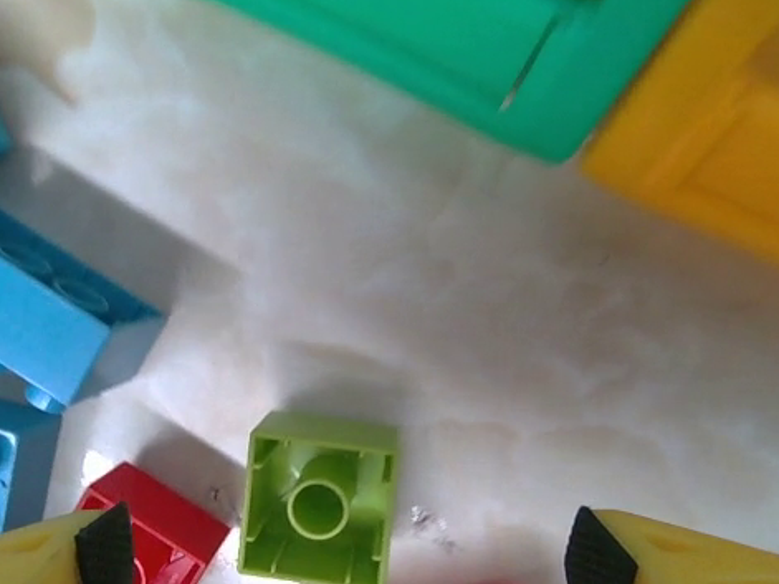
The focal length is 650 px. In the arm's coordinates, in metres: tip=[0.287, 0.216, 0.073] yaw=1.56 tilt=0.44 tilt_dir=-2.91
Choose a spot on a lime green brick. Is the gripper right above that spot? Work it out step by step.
Lime green brick: at (320, 500)
Going straight down, the gripper lands at: (373, 447)
Offset right in the picture: about -0.012 m
Offset up in the picture: about -0.013 m
Picture right, in the arm's axes = (cos(yaw), sin(yaw)) = (cos(1.56), sin(1.56)) = (0.011, 1.000)
Picture up, in the arm's axes = (-sin(yaw), cos(yaw)) = (-1.000, 0.011)
Move = offset right * picture right + offset up * picture up = -0.012 * (0.011, 1.000) + (-0.013) * (-1.000, 0.011) = (0.013, -0.012) m
Target = tip + move = (0.287, 0.216) + (0.013, -0.012) = (0.300, 0.204) m
Distance to move = sqrt(0.013^2 + (-0.012)^2) = 0.018 m
Lined up (within 0.02 m)? 0.018 < 0.02, so yes
